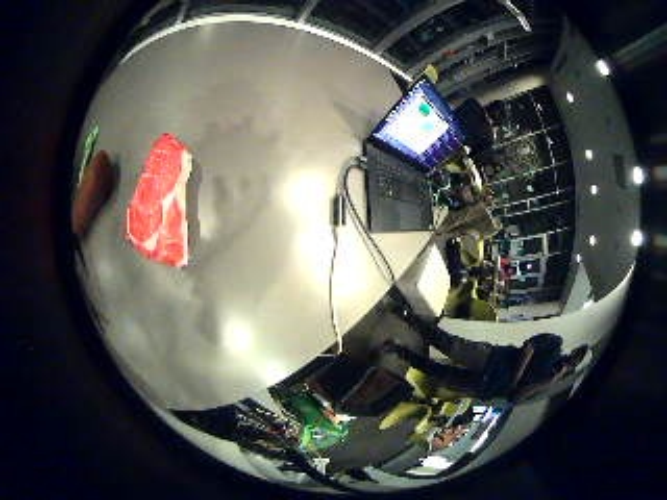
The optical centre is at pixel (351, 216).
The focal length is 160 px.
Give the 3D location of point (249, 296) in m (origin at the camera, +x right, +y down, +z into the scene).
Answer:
(-0.160, 0.133, 0.188)

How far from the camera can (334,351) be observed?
2.372 ft

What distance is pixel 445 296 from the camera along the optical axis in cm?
128.1

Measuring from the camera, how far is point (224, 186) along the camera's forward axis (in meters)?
0.197

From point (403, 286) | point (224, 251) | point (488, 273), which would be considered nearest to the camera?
point (224, 251)

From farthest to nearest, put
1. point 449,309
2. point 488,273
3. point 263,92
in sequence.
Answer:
point 488,273
point 449,309
point 263,92

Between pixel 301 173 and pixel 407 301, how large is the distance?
57.30 inches

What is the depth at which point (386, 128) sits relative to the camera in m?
0.388

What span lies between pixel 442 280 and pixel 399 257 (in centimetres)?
125.5

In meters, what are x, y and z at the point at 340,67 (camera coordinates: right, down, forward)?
(-0.052, -0.525, 0.451)

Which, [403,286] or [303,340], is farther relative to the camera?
[403,286]

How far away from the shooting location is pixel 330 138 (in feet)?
1.169

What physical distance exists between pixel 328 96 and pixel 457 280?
8.413 ft

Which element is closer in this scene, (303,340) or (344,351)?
(303,340)

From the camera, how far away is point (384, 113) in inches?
22.03

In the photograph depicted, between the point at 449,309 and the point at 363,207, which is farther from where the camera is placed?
the point at 449,309

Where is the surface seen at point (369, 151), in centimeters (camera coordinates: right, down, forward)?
(4.1, -15.8, 41.2)

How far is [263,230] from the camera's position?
227 mm

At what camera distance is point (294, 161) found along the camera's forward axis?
0.286m

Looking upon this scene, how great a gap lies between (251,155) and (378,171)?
0.305m

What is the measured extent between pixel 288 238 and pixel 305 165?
146 millimetres

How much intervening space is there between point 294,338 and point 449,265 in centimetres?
247.9

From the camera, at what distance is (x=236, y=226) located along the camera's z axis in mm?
201
